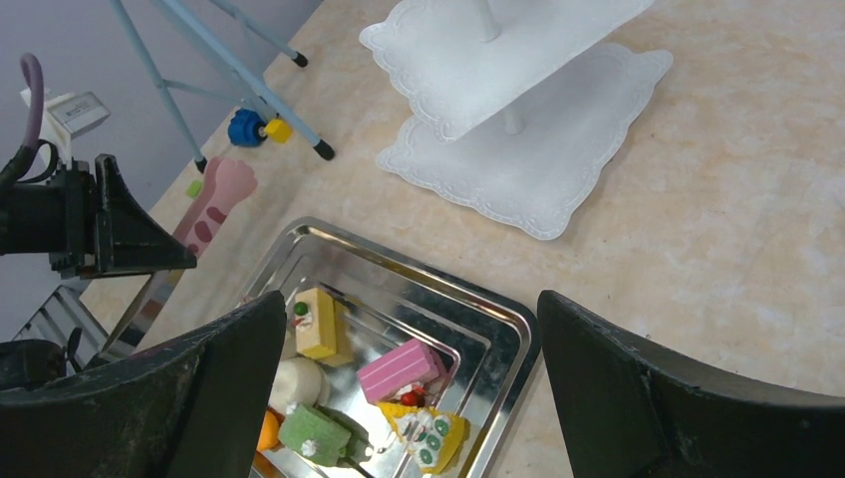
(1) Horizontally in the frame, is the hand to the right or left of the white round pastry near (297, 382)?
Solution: Right.
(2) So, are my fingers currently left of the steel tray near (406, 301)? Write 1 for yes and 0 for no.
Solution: 0
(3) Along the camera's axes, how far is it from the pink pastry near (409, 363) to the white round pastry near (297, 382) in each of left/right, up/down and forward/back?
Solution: 0.108 metres left, then 0.028 metres down, then 0.033 metres forward.
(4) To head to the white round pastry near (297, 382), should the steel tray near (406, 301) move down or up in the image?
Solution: Down.
